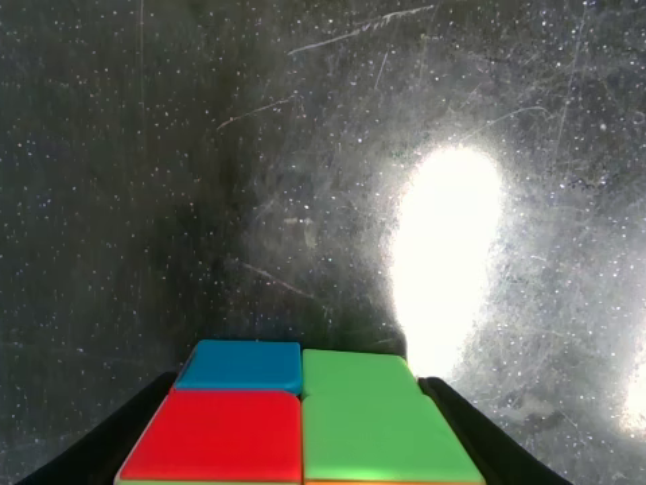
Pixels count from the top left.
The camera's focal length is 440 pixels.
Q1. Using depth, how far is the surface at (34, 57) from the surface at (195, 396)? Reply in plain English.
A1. Roughly 3.3 inches in a straight line.

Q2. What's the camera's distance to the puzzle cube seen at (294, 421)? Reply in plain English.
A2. I'd say 3.0 inches.

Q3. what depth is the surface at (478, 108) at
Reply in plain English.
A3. It's roughly 4.2 inches from the lens.

